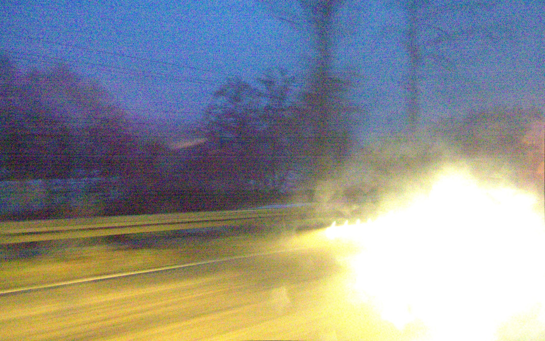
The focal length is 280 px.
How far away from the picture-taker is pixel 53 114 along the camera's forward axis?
3241cm

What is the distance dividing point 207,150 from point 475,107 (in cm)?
2994

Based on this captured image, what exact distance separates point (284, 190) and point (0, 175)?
35.4 meters

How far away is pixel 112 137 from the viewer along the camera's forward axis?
1538 inches

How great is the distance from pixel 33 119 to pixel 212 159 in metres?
21.4

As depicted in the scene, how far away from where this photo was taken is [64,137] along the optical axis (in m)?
33.0

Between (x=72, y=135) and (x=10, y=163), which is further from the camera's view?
(x=72, y=135)

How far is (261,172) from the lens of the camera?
42670 mm

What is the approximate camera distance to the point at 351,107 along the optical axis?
10.7 m

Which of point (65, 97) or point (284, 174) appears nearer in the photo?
point (65, 97)

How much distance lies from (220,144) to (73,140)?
19267 mm

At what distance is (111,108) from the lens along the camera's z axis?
38.6 meters

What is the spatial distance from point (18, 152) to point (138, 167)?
68.4ft

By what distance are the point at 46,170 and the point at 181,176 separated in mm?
15696

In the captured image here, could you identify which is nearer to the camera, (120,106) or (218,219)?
(218,219)

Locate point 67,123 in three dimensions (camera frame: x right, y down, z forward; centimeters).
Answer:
(-2526, -578, 3405)

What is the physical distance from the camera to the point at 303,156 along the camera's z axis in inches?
438

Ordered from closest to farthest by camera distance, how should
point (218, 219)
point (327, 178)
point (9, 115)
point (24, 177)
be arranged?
1. point (218, 219)
2. point (327, 178)
3. point (9, 115)
4. point (24, 177)

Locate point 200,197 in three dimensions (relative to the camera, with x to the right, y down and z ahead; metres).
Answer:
(-7.99, 2.55, 30.15)

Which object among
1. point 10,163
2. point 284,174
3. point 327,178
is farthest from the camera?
point 284,174

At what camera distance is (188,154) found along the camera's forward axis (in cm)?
3867

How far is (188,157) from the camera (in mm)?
38487

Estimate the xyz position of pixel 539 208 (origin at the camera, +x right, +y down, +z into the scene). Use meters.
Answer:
(4.24, 0.55, 4.48)
